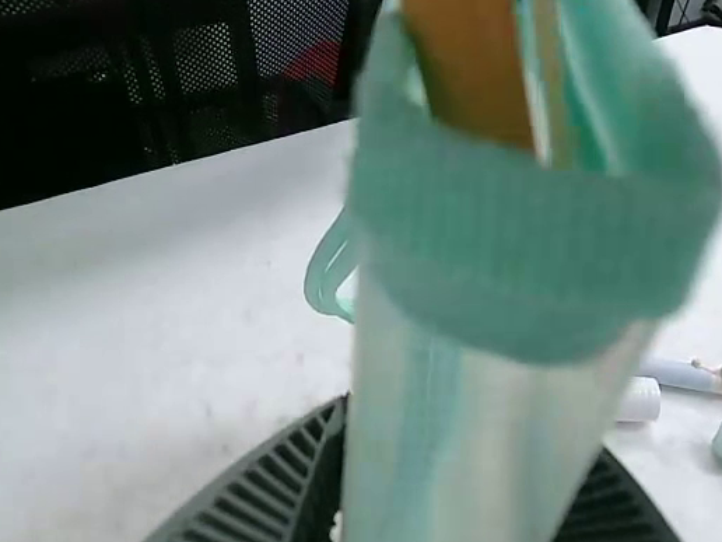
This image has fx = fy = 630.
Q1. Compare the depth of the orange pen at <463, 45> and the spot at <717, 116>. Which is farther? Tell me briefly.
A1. The spot at <717, 116>, I'd say.

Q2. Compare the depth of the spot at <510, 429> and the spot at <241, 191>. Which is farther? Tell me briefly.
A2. The spot at <241, 191>, I'd say.

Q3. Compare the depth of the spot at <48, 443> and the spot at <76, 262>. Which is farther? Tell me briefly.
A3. The spot at <76, 262>, I'd say.

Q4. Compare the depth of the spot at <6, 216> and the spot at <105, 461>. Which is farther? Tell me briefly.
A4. The spot at <6, 216>, I'd say.

